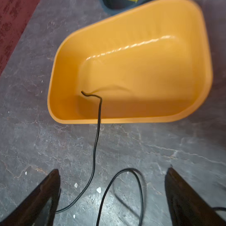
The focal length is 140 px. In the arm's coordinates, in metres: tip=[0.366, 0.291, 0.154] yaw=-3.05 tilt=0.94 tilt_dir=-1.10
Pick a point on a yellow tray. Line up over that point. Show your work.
Yellow tray: pixel (129, 26)
Where the gripper would land: (151, 167)
Offset right in the image ≈ -0.002 m
Offset up in the image ≈ 0.209 m
Image right, in the arm's axes = (cos(yaw), sin(yaw)) = (cos(-3.05), sin(-3.05)) = (-0.996, -0.091)
Image up, in the arm's axes = (-sin(yaw), cos(yaw)) = (0.091, -0.996)
Move = offset right * image right + offset up * image up = -0.002 * (-0.996, -0.091) + 0.209 * (0.091, -0.996) = (0.021, -0.208) m
New position = tip + move = (0.366, 0.291) + (0.021, -0.208) = (0.387, 0.083) m
Distance to move = sqrt(0.021^2 + (-0.208)^2) = 0.209 m
Lined up before the move (within 0.02 m)? 0.209 >= 0.02, so no
